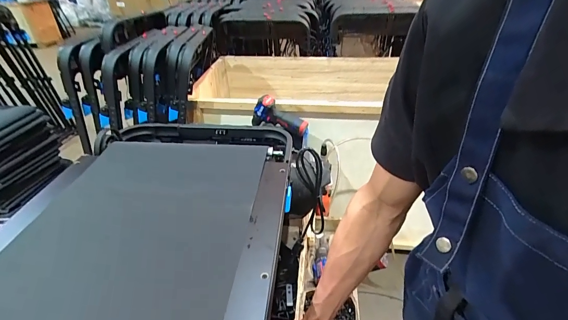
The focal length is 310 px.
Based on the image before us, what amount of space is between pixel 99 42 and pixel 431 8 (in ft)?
3.60

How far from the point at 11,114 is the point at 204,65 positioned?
3.702 ft

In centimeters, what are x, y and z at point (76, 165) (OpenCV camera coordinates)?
(-45.8, 1.2, 68.2)

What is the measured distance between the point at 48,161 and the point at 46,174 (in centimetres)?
6.5

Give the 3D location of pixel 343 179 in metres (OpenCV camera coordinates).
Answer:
(0.249, 0.082, 1.301)

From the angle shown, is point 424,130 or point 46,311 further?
point 46,311

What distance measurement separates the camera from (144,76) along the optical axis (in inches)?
41.93

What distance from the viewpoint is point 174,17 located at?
1490 millimetres

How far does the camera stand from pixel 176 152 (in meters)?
0.72

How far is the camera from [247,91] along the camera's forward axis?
5.869ft

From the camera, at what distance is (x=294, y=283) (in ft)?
2.50

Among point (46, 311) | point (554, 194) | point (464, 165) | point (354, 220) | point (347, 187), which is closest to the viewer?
point (554, 194)

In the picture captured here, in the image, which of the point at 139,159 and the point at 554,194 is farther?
the point at 139,159

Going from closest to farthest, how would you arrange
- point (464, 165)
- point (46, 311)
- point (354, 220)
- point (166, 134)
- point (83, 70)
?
point (464, 165)
point (354, 220)
point (46, 311)
point (166, 134)
point (83, 70)

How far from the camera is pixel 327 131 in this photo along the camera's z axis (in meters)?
1.18

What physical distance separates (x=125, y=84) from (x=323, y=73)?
994 millimetres

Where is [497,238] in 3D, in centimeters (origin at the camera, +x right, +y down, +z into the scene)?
(18.8, 6.9, 27.2)

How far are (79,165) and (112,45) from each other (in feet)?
1.80

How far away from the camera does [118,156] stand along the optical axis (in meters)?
0.70

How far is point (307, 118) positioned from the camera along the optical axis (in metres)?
1.13

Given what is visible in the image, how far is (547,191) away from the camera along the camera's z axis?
22.1 cm

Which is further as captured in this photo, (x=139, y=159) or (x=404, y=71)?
(x=139, y=159)

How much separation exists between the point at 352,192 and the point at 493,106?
3.693 feet
